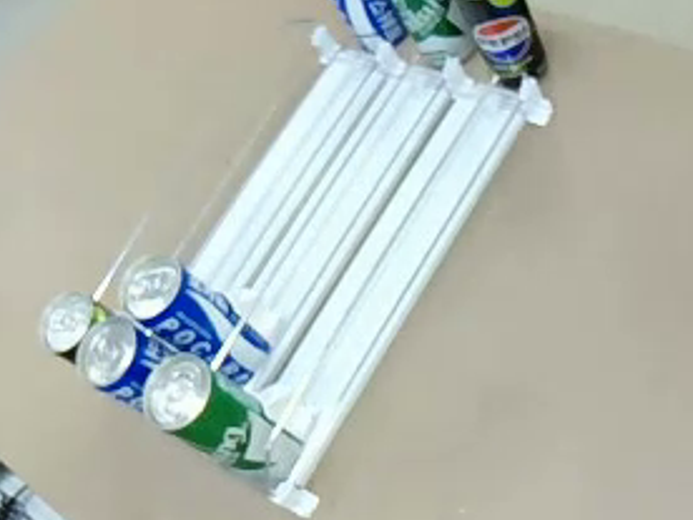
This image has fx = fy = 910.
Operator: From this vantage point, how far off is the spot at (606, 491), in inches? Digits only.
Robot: 22.3
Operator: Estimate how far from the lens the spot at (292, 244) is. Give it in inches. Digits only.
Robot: 30.1
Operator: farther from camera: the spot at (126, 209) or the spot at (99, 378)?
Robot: spot at (126, 209)
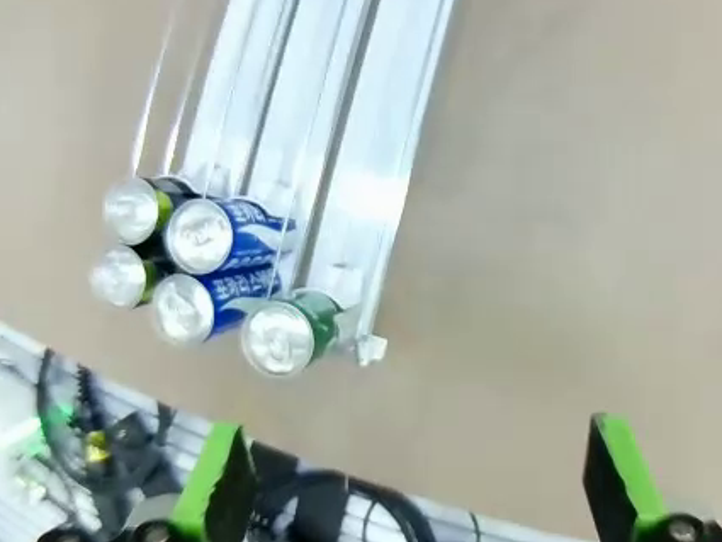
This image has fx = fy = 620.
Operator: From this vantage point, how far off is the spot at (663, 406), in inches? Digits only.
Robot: 19.0
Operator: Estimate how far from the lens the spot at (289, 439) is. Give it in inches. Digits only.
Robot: 22.5
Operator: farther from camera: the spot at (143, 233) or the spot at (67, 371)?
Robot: spot at (67, 371)
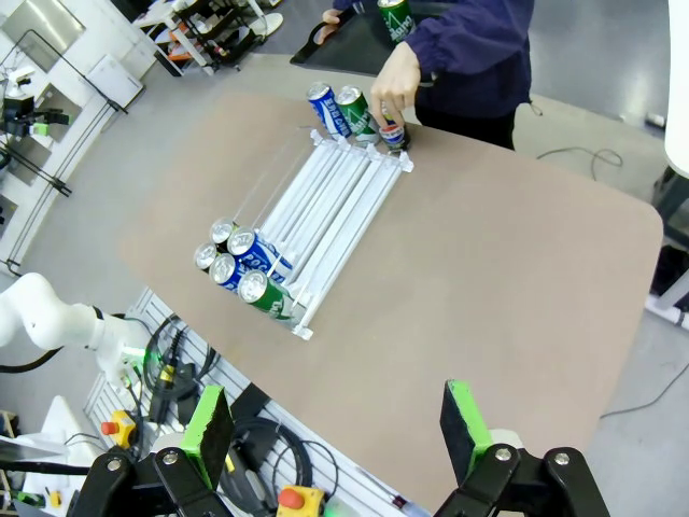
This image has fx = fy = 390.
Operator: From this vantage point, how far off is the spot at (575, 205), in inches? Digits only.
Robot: 22.5
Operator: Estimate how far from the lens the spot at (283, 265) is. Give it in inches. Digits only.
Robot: 27.3
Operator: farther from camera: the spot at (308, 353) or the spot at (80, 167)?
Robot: spot at (80, 167)
